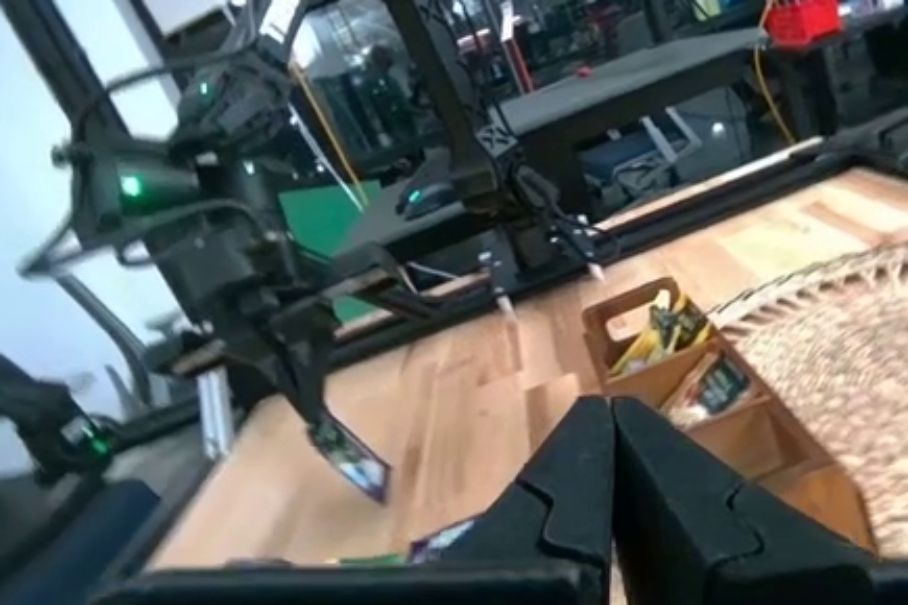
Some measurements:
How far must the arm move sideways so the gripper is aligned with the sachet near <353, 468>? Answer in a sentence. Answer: Lining my fingers up with the sachet near <353, 468> takes a sideways move of 15.2 cm left.
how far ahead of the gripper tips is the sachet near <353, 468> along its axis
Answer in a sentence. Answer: In the gripper's forward direction, the gap from the tips to the sachet near <353, 468> measures 30.6 cm.
